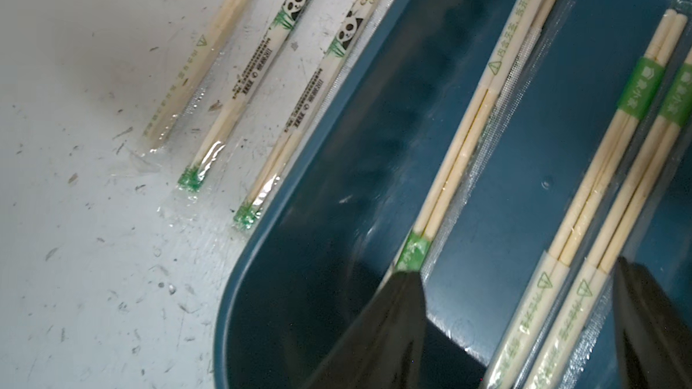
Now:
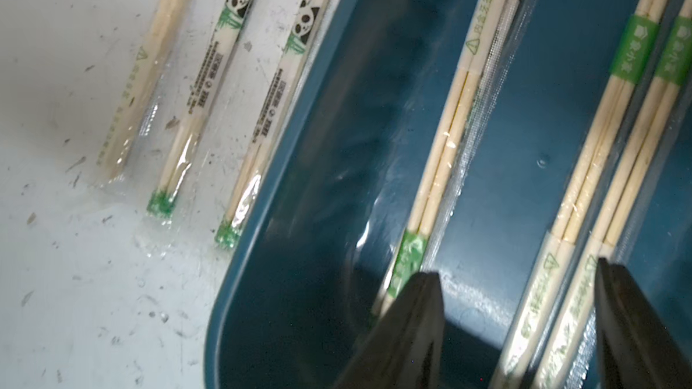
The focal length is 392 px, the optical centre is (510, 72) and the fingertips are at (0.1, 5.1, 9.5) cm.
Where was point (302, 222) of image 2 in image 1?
[320, 205]
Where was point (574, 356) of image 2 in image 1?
[558, 382]
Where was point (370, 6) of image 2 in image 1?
[409, 22]
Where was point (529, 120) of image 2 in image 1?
[537, 143]
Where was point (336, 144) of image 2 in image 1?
[360, 141]
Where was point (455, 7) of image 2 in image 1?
[483, 32]
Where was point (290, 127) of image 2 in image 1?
[323, 120]
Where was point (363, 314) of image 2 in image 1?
[359, 311]
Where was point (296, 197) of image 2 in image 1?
[316, 186]
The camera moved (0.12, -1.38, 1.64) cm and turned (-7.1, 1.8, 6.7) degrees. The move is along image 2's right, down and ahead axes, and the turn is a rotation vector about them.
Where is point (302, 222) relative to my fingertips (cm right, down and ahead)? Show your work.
Same point in image 1: (320, 205)
Lens distortion: small
Without the rotation = (320, 205) rotated by (7.1, -1.8, -6.7) degrees = (326, 176)
Shift in y = 176 - 222 = -46 px
Pixels from centre = 176 - 72 = 104 px
Depth = (focal length * move down - pixels from centre * move ahead) / shift = (392 * (-1.38) - 104 * 1.64) / (-46) = (-540.96 - 170.56) / (-46) = -711.52 / (-46) = 15.5 cm
Right of the camera ≈ -8.3 cm
Down from the camera ≈ 5.5 cm
Offset = (right, down, depth) - fingertips = (-8.3, 5.5, 15.5) - (0.1, 5.1, 9.5) = (-8.4, 0.4, 6.0) cm
Between the fingers? no
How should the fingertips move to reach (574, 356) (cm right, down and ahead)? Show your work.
Same point in image 1: (558, 382)
Lens distortion: small
Without the rotation = (558, 382) rotated by (7.1, -1.8, -6.7) degrees = (572, 303)
Shift in y = 303 - 356 = -53 px
Pixels from centre = 303 - 72 = 231 px
Depth = (focal length * move down - pixels from centre * move ahead) / shift = (392 * (-1.38) - 231 * 1.64) / (-53) = (-540.96 - 378.84) / (-53) = -919.8 / (-53) = 17.4 cm
Right of the camera ≈ 2.8 cm
Down from the camera ≈ 11.8 cm
Offset = (right, down, depth) - fingertips = (2.8, 11.8, 17.4) - (0.1, 5.1, 9.5) = (2.7, 6.7, 7.9) cm
Between the fingers? no
